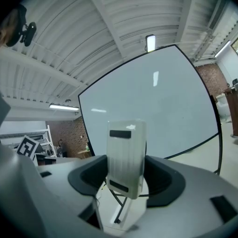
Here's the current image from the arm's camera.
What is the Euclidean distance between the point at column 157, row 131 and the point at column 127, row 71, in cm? about 58.0 cm
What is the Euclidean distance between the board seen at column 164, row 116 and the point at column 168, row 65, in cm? about 43.9 cm
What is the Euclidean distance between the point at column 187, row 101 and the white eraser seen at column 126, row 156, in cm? about 60.3 cm
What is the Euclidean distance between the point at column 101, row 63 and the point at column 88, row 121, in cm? about 180.7 cm
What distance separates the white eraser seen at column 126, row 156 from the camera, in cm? about 8.8 cm
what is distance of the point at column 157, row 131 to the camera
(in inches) about 19.0 in
